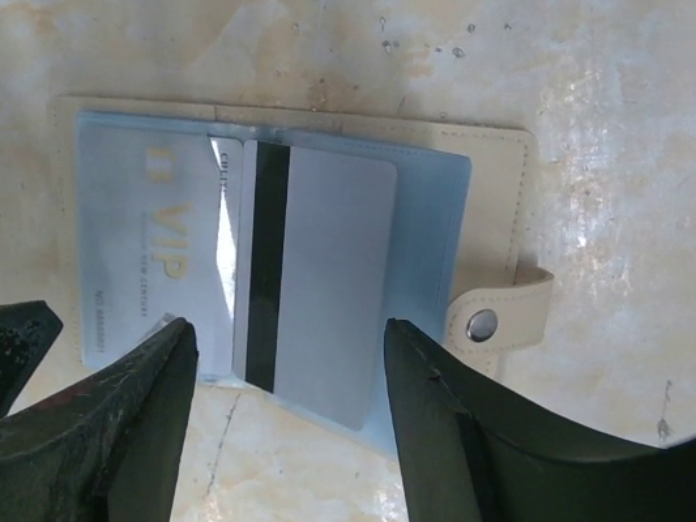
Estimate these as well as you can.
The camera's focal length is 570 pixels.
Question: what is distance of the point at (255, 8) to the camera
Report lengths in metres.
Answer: Roughly 0.173 metres from the viewpoint.

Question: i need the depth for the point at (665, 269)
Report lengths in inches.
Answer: Close to 7.2 inches.

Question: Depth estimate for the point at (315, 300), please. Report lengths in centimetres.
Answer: It's 18.5 centimetres away.

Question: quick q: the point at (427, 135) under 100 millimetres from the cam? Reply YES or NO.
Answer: NO

